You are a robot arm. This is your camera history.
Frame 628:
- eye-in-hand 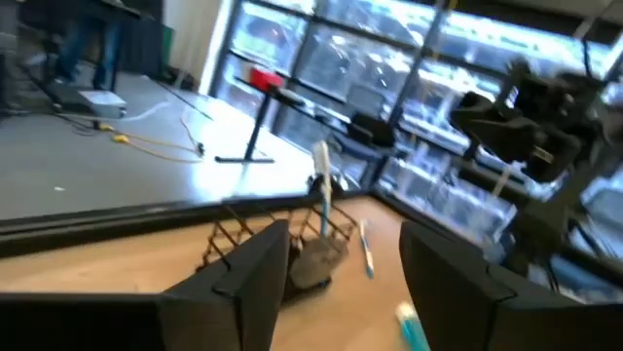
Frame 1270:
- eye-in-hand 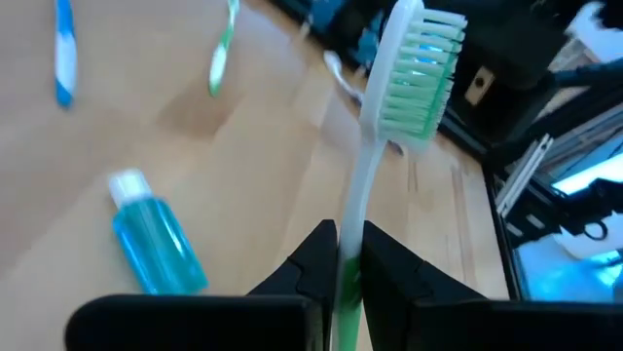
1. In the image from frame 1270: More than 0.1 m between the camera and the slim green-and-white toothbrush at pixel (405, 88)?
No
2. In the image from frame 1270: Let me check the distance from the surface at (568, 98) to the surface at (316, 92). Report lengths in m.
Close to 0.40 m.
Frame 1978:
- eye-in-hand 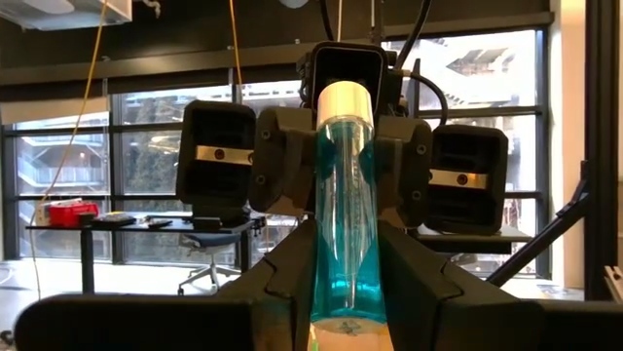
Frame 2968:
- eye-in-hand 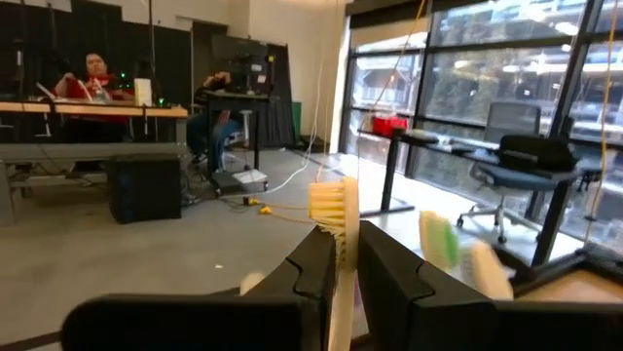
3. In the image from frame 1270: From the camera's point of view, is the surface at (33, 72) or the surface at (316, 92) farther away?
The surface at (316, 92) is more distant.
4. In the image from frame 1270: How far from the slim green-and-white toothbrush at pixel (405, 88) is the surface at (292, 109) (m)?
~0.29 m
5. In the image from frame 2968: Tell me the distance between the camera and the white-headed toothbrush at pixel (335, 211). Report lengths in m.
Depth: 0.10 m.
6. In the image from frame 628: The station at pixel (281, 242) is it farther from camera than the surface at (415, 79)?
No
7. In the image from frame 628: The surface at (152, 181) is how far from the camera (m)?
I'd say 2.18 m.
